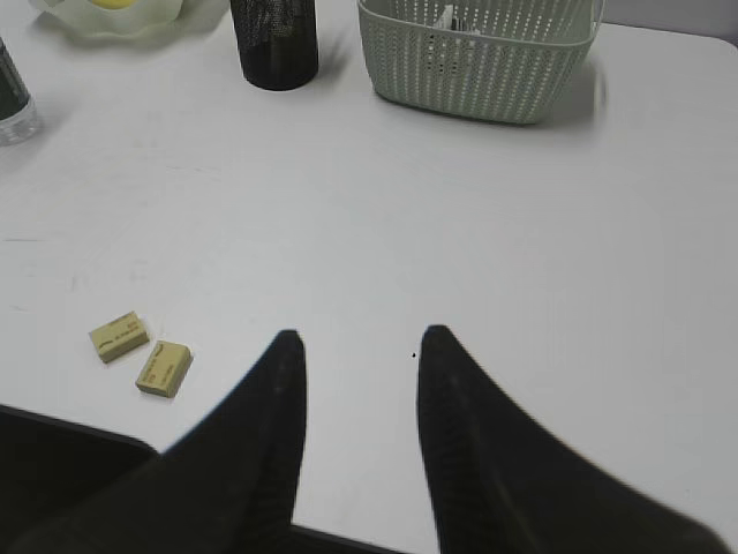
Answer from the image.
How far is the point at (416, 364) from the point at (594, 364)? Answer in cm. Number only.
11.3
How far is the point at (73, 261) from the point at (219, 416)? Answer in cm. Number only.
37.7
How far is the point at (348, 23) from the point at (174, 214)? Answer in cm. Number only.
29.5
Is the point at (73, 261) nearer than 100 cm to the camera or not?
yes
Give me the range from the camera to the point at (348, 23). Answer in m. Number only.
0.597
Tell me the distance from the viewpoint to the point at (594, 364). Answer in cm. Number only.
36.2
